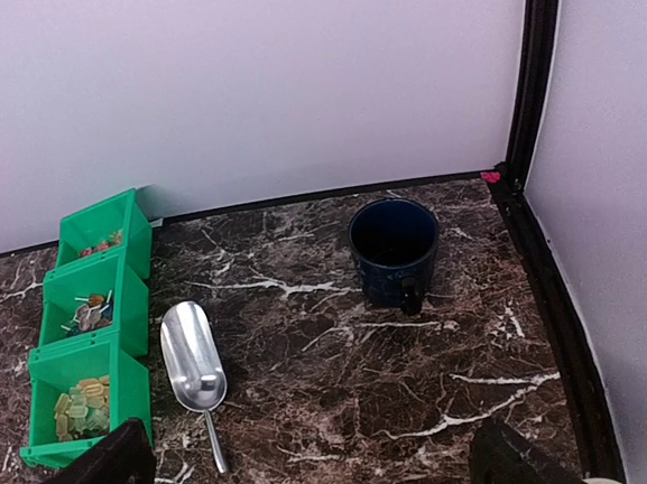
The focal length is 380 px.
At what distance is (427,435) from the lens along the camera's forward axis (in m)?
0.317

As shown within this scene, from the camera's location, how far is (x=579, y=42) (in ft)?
1.039

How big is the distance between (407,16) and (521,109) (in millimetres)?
198

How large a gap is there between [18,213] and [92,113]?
310mm

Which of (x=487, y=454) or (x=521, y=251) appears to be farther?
(x=521, y=251)

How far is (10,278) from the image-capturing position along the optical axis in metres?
0.558

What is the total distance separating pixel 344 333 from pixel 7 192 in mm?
626

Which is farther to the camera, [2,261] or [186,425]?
[2,261]

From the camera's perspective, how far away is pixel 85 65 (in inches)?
15.11

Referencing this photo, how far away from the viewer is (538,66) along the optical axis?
1.287 ft

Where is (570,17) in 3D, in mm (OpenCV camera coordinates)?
(276, -250, 317)

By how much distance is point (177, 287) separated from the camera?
0.479 metres

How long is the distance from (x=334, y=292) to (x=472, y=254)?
0.562ft

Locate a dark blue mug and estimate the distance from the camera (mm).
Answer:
(394, 244), 433 mm

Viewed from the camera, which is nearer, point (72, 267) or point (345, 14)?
point (345, 14)

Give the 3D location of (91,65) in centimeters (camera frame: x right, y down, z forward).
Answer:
(-28.8, -22.3, 38.5)

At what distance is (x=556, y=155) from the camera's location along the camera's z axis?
17.00 inches

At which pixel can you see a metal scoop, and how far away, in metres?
(192, 356), 0.369 metres

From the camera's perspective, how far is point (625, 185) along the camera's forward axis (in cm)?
29.7
